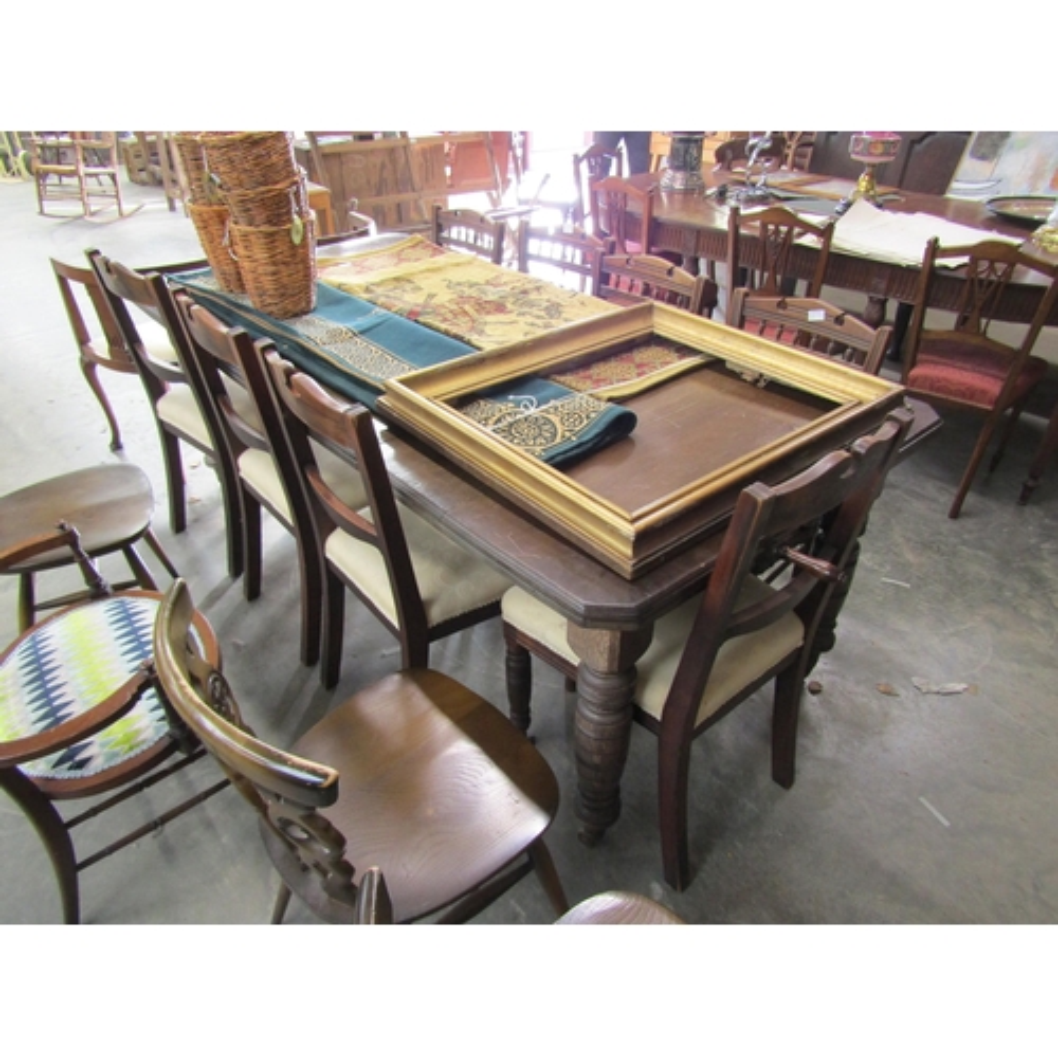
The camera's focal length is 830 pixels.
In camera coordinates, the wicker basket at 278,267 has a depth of 2.03 metres.
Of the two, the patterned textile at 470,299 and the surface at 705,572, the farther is the patterned textile at 470,299.
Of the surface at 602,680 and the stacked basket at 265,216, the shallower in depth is the surface at 602,680.
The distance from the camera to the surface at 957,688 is 2.21 metres.
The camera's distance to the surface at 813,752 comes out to 2.05 metres.
